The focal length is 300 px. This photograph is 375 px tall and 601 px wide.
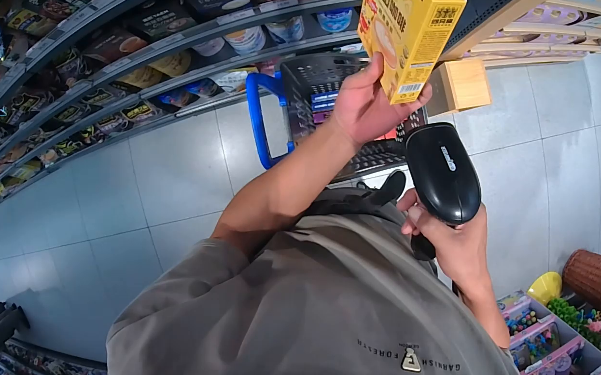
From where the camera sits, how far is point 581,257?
3.922 feet

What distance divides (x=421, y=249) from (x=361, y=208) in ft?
0.34

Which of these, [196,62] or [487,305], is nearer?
[487,305]

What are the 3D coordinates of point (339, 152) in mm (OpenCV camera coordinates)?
(52, -47, 396)

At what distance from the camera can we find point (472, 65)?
970 millimetres

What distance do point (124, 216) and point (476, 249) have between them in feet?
5.64

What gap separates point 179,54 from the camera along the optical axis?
2.931ft

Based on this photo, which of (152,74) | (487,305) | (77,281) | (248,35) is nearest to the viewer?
(487,305)

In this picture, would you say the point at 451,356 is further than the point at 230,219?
No

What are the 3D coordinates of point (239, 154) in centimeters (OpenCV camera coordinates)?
(-30.6, -16.4, 144.9)

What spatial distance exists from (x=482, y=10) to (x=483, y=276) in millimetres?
748

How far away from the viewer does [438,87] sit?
109.4 centimetres

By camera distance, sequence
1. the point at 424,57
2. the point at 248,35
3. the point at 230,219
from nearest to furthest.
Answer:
the point at 424,57 < the point at 230,219 < the point at 248,35

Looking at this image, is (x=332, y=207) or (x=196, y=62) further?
(x=196, y=62)

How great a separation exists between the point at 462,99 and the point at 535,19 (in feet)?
1.48

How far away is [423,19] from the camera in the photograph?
0.20 metres

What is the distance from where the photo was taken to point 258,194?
1.337ft

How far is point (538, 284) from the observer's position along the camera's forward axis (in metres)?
1.38

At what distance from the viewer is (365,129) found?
372 mm

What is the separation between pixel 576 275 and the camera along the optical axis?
1.17 metres

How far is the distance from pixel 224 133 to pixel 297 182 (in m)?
1.13

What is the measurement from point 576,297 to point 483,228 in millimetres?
2025

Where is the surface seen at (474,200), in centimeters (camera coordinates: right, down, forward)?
(16.2, 1.3, 24.4)
